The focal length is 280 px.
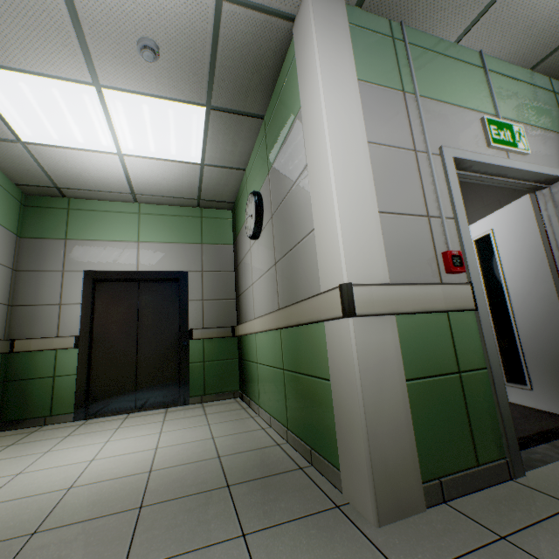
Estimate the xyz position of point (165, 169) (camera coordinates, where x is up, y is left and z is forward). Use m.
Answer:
(1.52, 1.58, 3.88)

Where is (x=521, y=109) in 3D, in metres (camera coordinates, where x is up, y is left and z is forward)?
(1.56, -2.22, 2.56)

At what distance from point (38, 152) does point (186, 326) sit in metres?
2.91

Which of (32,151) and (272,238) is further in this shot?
(32,151)

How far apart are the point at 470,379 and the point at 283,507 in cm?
130

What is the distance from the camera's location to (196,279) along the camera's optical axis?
4750mm

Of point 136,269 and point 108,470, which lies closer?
point 108,470

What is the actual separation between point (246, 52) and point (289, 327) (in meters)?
2.38

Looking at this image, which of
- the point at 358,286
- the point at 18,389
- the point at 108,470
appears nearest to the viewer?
the point at 358,286

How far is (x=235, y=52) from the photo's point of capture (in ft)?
7.81

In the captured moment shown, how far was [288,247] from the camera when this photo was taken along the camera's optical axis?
7.92ft

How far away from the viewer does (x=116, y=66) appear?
2420 millimetres

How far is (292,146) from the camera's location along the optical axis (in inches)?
91.4

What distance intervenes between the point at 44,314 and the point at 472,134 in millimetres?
5434

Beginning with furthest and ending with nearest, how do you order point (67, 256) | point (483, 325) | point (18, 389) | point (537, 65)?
point (67, 256) > point (18, 389) > point (537, 65) > point (483, 325)

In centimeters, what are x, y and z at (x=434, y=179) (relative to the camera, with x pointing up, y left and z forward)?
(70, -108, 195)

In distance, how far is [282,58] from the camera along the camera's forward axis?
2.46 meters

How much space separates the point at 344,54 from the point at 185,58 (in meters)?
1.38

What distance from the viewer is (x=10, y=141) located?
3176 mm

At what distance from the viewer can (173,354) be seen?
4.48 m

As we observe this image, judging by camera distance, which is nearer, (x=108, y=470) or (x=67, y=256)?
(x=108, y=470)

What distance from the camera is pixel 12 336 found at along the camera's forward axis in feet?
12.5

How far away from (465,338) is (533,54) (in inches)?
113
